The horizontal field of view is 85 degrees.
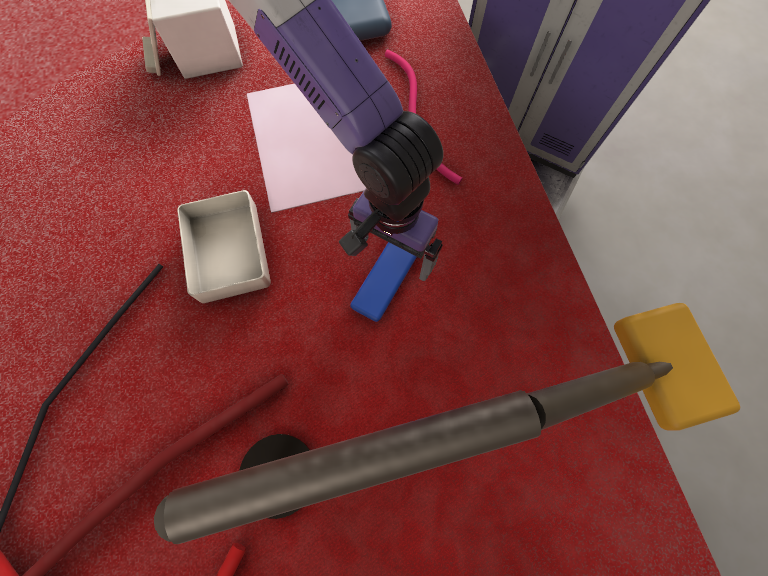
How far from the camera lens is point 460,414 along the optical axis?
343 mm

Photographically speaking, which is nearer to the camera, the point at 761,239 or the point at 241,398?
the point at 241,398

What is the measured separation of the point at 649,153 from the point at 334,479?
191.4 cm

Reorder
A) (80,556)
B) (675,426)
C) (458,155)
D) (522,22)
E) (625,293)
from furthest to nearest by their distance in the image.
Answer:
(625,293)
(522,22)
(458,155)
(80,556)
(675,426)

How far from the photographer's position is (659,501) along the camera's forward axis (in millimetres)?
639

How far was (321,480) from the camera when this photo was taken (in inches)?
12.66

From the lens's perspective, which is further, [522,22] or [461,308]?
[522,22]

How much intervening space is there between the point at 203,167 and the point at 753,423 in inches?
70.62

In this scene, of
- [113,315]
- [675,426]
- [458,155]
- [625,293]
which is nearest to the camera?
[675,426]

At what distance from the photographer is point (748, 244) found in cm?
156.9

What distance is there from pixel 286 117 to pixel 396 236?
48.0cm

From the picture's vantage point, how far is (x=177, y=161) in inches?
33.15

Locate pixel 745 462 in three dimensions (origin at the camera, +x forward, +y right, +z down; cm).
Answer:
(132.2, 115.0, 55.5)

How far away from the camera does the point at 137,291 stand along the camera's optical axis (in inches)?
28.77

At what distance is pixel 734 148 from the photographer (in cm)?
171.0

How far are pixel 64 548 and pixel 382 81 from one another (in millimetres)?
750

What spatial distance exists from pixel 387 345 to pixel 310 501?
0.405 m

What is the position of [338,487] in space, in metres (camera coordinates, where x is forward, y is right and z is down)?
(0.323, -0.035, 0.155)

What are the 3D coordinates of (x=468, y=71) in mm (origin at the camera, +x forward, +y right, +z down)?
(918, 187, -478)

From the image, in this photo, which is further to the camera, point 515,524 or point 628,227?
point 628,227

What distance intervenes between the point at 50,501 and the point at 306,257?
55.0 cm

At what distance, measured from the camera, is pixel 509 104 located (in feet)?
4.280

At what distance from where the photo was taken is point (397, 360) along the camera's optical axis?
0.710 meters
